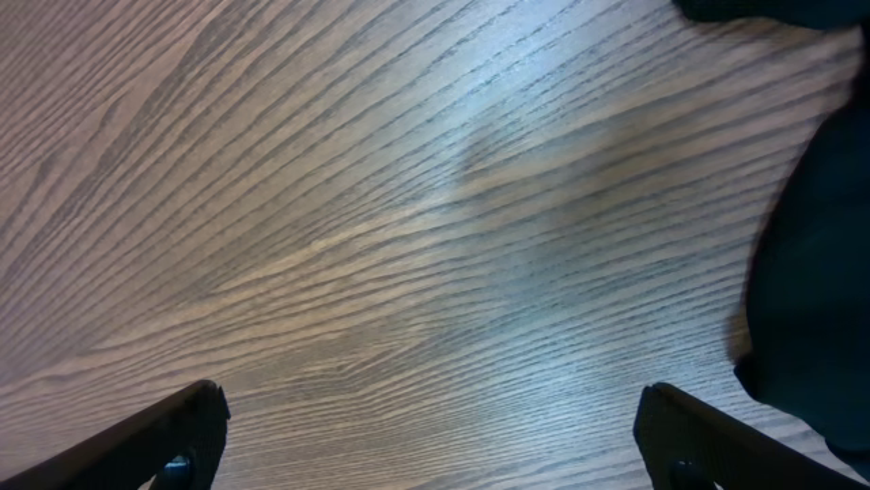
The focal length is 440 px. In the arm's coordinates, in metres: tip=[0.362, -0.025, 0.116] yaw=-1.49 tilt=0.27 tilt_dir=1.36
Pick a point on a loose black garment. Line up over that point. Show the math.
Loose black garment: at (816, 274)
Going straight down, the gripper lands at: (500, 228)
Offset right in the image ≈ 0.123 m
Offset up in the image ≈ -0.004 m
Image right, in the arm's axes = (cos(yaw), sin(yaw)) = (cos(-1.49), sin(-1.49)) = (0.081, -0.997)
Image up, in the arm's axes = (-sin(yaw), cos(yaw)) = (0.997, 0.081)
Move = offset right × image right + offset up × image up = 0.123 × (0.081, -0.997) + (-0.004) × (0.997, 0.081) = (0.006, -0.123) m
Goal = tip + move = (0.362, -0.025) + (0.006, -0.123) = (0.368, -0.148) m
Distance to move = √(0.006² + (-0.123)²) = 0.123 m
Already lined up (within 0.02 m)? 0.123 ≥ 0.02, so no
